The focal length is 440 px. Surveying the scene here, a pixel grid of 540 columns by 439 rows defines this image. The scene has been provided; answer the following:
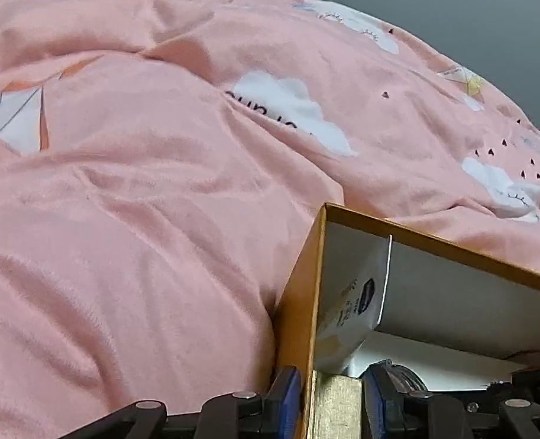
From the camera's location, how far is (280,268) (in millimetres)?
270

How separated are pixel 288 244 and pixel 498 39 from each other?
1.978 m

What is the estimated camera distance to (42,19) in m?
0.354

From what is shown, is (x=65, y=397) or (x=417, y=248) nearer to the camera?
(x=65, y=397)

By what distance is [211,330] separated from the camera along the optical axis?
8.30 inches

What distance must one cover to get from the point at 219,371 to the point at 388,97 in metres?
0.411

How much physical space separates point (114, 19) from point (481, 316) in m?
0.424

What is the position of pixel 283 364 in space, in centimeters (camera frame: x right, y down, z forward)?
(0.6, 6.9, 20.4)

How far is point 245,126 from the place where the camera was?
0.377m

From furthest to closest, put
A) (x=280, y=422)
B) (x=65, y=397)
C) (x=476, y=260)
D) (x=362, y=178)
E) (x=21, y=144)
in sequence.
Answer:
(x=362, y=178) > (x=21, y=144) > (x=476, y=260) > (x=65, y=397) > (x=280, y=422)

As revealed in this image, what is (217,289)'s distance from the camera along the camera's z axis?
0.231 metres

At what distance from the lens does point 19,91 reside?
0.307 m

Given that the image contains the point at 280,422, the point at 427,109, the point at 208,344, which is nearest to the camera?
the point at 280,422

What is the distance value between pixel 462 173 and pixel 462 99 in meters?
0.342

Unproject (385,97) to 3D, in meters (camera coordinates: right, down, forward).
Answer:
(0.134, -0.148, 0.503)

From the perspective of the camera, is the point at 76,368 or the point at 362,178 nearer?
the point at 76,368

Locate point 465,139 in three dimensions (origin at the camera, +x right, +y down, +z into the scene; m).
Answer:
(0.275, -0.120, 0.581)

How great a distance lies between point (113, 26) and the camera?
15.46 inches

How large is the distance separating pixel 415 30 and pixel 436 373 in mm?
1935

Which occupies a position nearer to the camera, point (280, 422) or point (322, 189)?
point (280, 422)

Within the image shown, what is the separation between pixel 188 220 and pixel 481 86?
1.048 metres

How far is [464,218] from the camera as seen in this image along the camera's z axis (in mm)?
423

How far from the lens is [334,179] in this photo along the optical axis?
16.04 inches
